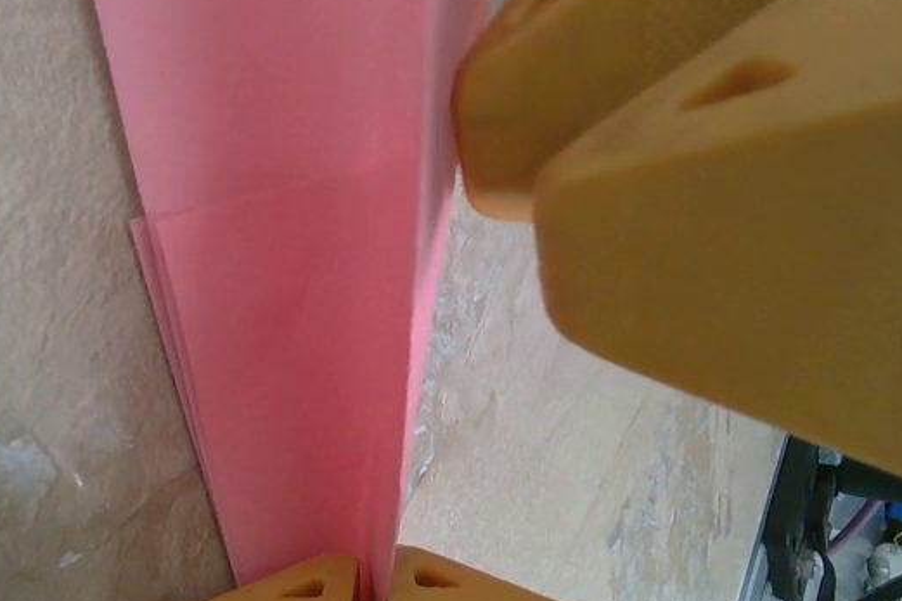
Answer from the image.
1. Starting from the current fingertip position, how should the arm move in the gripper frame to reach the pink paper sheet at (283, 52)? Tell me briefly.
You'd move 1.0 cm left, 6.6 cm up and 1.9 cm forward.
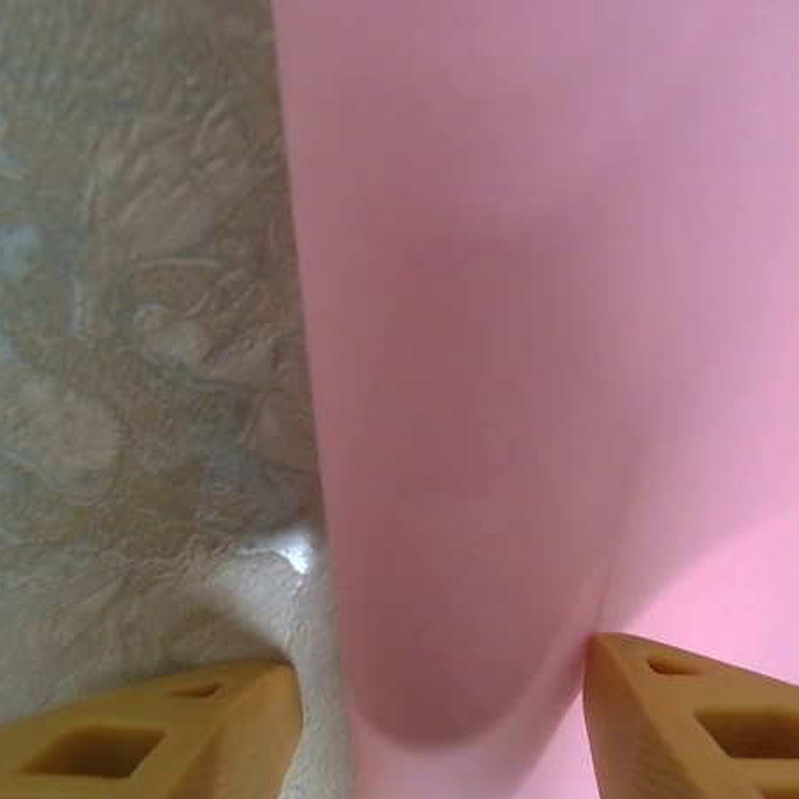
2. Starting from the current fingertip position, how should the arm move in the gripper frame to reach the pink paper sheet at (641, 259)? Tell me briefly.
You'd move 2.0 cm right, 5.7 cm up and 0.6 cm back.
